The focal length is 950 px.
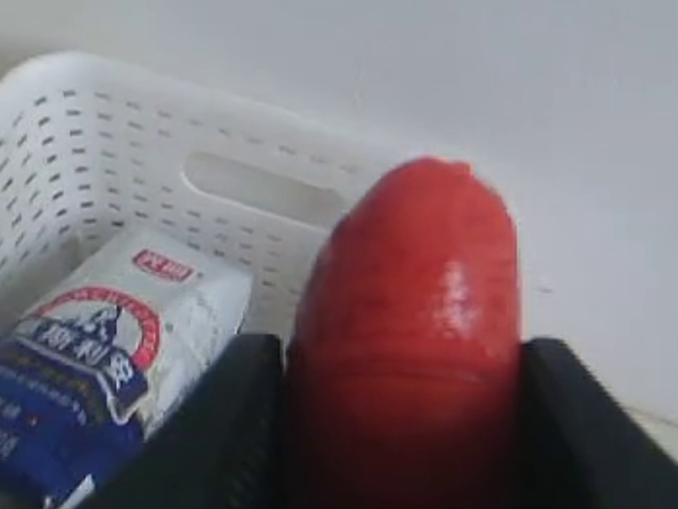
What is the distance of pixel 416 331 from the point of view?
98 millimetres

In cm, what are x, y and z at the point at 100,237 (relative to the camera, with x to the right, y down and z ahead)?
(-7.9, -0.6, 32.3)

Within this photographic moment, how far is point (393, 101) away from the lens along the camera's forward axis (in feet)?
0.850

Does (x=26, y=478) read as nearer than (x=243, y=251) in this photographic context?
Yes

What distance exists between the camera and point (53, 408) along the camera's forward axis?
0.225 metres

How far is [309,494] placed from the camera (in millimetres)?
88

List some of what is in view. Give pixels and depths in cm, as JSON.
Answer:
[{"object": "lattice basket", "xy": [30, 201], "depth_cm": 28.9}]

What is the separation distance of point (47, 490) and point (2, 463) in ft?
0.036

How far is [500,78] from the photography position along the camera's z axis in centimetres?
24.1

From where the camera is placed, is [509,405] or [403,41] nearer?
[509,405]

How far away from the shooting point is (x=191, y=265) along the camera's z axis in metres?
0.283

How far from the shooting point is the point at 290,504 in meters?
0.083

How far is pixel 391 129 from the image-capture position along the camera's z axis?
0.267m

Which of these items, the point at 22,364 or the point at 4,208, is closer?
the point at 22,364

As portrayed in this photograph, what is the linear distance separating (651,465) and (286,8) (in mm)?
189

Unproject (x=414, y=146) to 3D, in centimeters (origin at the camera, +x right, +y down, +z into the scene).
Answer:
(2.1, -3.0, 26.8)

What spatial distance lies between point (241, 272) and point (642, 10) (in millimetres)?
140

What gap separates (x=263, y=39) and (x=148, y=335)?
0.275 ft
